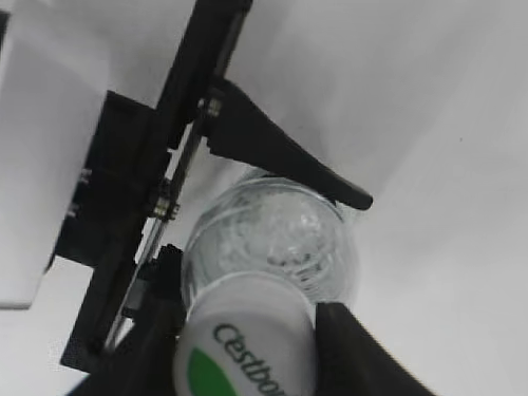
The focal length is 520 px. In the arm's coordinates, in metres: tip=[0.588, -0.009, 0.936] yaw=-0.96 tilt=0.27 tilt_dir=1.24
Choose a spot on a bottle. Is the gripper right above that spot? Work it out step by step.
Bottle: pixel (258, 356)
Going straight down, the gripper lands at: (248, 342)
Gap right in the image: about 0.005 m
Gap up in the image: about 0.005 m, after correcting for the viewing angle (in raw pixels, the point is below the landing spot)
Image right, in the arm's axes = (cos(yaw), sin(yaw)) = (cos(-0.96), sin(-0.96)) = (0.574, -0.819)
Image up, in the arm's axes = (-sin(yaw), cos(yaw)) = (0.819, 0.574)
Move = gap right * image right + gap up * image up = 0.005 * (0.574, -0.819) + 0.005 * (0.819, 0.574) = (0.007, -0.001) m
Target = tip + move = (0.588, -0.009) + (0.007, -0.001) = (0.595, -0.010) m
Length of the move = sqrt(0.007^2 + (-0.001)^2) = 0.007 m
Lined up (within 0.02 m)? 0.007 < 0.02, so yes
